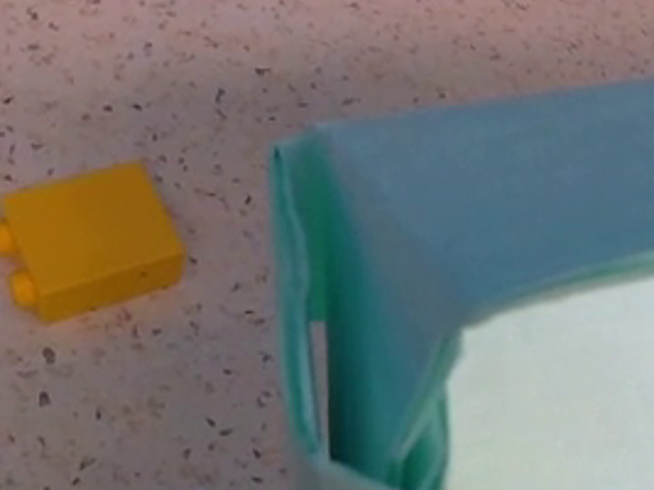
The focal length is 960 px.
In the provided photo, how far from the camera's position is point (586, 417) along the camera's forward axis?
9.5cm

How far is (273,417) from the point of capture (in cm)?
24.4

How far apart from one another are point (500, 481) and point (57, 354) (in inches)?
6.57

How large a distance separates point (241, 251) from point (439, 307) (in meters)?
0.212

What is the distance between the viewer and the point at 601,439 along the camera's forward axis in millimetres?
97

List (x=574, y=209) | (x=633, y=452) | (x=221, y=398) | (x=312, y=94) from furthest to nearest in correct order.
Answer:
(x=312, y=94) > (x=221, y=398) > (x=633, y=452) > (x=574, y=209)

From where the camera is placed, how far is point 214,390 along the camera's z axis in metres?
0.244

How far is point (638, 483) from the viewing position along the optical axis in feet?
0.332

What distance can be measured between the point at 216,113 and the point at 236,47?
1.21 inches

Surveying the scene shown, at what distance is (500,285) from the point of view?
0.197ft

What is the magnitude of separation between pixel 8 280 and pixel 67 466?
0.049 metres

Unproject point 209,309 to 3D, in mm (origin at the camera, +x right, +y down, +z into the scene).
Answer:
(-31, 18, 257)

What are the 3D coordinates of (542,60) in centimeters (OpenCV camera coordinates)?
(7.9, -6.7, 34.8)

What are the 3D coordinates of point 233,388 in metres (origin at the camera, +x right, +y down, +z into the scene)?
(-0.024, 0.037, 0.245)

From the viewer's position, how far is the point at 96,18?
307mm

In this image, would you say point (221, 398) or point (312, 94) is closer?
point (221, 398)

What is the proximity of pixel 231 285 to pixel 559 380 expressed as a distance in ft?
0.584

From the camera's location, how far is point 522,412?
0.302 ft

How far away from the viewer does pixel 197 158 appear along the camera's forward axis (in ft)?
0.936

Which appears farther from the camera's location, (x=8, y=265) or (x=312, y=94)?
(x=312, y=94)

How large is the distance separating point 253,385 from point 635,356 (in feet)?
0.538

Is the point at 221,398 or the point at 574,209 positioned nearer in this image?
the point at 574,209

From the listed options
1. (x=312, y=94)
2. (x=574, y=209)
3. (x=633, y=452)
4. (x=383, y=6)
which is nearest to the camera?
(x=574, y=209)
